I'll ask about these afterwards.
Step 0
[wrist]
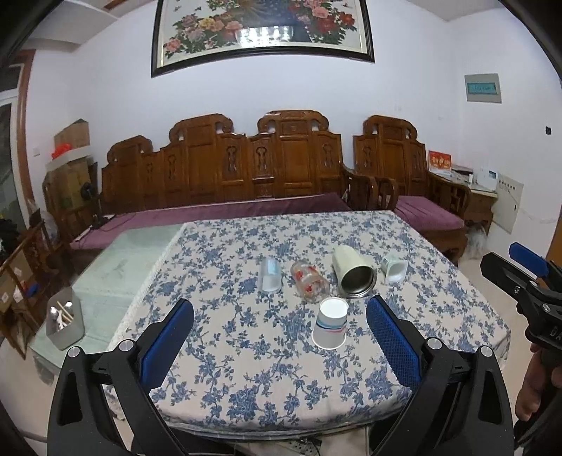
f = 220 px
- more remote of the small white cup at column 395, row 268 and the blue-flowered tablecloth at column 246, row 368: the small white cup
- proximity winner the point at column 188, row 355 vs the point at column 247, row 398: the point at column 247, row 398
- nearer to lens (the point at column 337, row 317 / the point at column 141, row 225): the point at column 337, row 317
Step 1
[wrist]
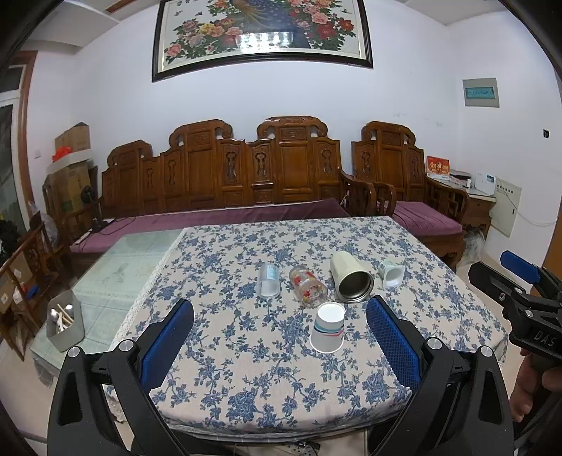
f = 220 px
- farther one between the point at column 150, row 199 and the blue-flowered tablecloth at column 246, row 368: the point at column 150, row 199
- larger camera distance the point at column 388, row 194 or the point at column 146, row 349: the point at column 388, row 194
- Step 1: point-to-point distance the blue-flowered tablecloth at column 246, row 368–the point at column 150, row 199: 165.6 cm
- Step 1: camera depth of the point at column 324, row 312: 36.5 cm
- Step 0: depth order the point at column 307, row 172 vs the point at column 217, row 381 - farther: the point at column 307, row 172
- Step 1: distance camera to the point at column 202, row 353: 36.8 cm
